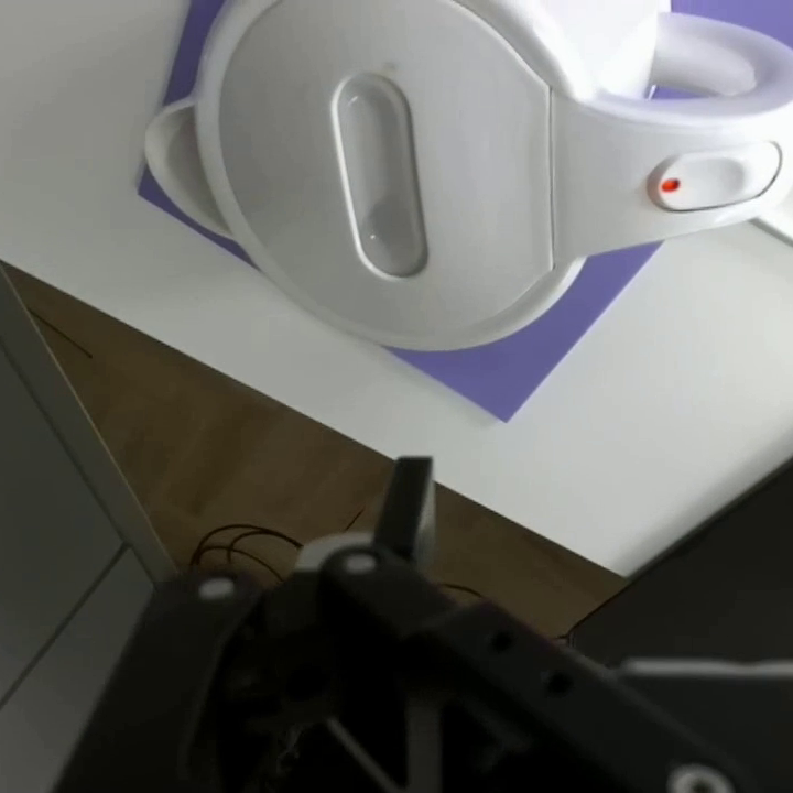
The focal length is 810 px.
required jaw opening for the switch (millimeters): 16
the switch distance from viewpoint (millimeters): 233
